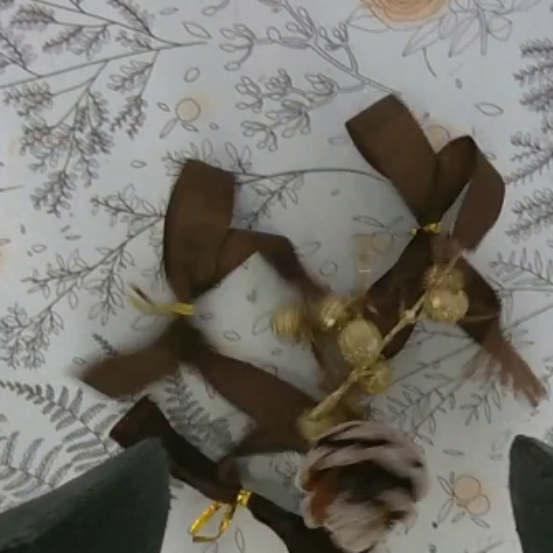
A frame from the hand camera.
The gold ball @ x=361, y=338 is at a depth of 229 mm.
